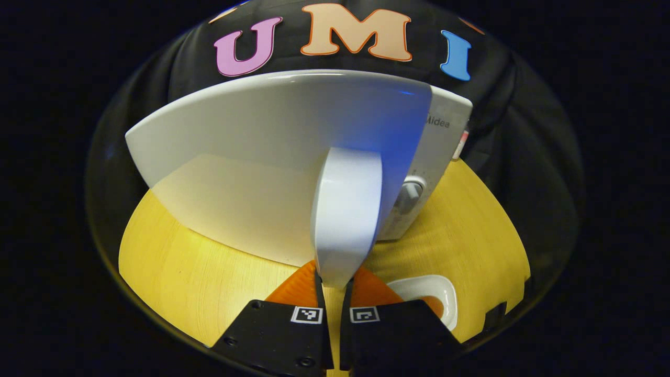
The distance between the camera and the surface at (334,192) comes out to six centimetres.
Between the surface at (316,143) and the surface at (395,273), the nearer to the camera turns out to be the surface at (316,143).
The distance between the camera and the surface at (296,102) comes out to six centimetres.
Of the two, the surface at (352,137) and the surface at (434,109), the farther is the surface at (434,109).
